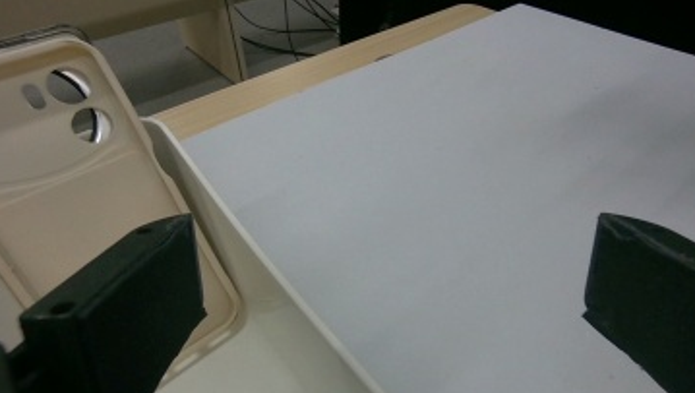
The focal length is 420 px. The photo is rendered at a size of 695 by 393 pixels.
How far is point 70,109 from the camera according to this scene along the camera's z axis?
210mm

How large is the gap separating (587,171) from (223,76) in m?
1.789

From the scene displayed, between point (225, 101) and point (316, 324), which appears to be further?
point (225, 101)

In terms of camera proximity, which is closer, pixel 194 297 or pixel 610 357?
pixel 194 297

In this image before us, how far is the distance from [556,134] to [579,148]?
0.081 ft

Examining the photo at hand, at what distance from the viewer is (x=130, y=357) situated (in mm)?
70

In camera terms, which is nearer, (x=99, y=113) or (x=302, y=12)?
(x=99, y=113)

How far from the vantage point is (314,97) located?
434mm

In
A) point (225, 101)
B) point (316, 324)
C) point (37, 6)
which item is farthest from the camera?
point (37, 6)

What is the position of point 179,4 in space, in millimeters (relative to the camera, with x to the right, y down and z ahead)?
(-596, -681, 1508)

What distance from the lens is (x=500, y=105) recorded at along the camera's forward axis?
16.37 inches

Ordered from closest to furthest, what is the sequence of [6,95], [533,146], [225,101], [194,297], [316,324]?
[194,297] < [316,324] < [6,95] < [533,146] < [225,101]

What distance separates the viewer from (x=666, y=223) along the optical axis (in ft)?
0.959

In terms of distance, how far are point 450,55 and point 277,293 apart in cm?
42.3

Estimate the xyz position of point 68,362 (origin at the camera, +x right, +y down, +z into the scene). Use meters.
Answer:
(-0.039, 0.024, 0.060)

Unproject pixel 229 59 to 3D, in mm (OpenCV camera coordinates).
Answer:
(-485, -567, 1750)

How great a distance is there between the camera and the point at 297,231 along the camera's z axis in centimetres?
29.8

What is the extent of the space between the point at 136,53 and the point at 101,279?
2351 mm

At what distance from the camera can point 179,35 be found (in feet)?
7.268

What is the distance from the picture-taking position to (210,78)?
1.868m

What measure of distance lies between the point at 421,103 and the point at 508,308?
0.237 m

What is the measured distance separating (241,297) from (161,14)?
5.072ft

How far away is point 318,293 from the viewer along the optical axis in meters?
0.260
